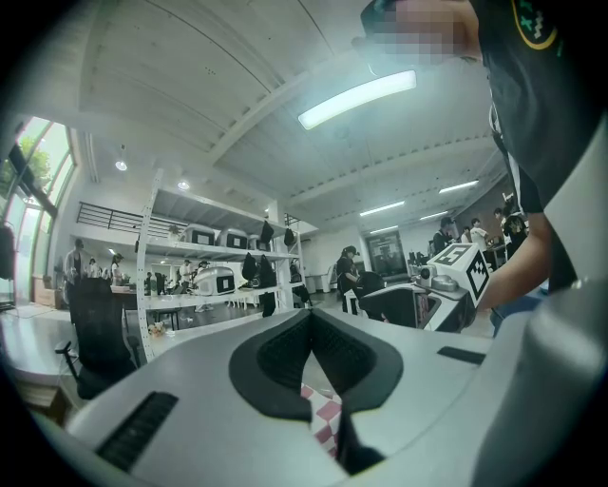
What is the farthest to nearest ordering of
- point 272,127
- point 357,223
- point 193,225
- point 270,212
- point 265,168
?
point 357,223, point 270,212, point 265,168, point 272,127, point 193,225

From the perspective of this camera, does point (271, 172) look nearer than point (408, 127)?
No

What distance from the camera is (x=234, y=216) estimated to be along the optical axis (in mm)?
1466

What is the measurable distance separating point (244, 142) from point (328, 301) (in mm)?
4562

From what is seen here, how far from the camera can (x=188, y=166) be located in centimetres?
146.0

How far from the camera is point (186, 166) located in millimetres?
1448

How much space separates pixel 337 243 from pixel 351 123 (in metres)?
4.322

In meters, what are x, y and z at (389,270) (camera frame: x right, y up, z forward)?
(3.730, -1.311, 5.798)

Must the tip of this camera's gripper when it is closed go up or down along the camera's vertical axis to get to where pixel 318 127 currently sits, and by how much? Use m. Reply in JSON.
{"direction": "up", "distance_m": 1.512}

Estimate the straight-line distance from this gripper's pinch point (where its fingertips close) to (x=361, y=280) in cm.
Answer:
122.7

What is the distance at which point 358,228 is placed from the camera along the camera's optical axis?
5.399 m

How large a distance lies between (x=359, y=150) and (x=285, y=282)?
2.568 m

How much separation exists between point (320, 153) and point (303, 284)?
2.041m

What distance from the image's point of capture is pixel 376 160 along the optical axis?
2.220m

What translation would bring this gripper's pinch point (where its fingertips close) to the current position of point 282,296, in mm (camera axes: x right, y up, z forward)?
(-434, -945, 2372)

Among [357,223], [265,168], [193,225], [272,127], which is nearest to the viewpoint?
[193,225]

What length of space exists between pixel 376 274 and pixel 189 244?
153.3 centimetres

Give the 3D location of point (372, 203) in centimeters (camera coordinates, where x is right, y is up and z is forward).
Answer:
(194.8, 111.6, 389.9)

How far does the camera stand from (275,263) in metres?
2.577

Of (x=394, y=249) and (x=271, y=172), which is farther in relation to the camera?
(x=394, y=249)

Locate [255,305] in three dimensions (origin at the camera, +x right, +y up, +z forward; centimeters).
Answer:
(-153.8, -194.8, 397.2)

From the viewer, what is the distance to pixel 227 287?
121.0 centimetres

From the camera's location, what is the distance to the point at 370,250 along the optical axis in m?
6.099

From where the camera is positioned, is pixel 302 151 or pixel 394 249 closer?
pixel 302 151

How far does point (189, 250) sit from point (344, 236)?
16.598 feet

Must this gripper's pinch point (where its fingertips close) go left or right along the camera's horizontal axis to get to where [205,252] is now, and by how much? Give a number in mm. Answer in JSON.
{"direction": "left", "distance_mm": 911}

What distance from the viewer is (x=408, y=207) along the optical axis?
14.611 ft
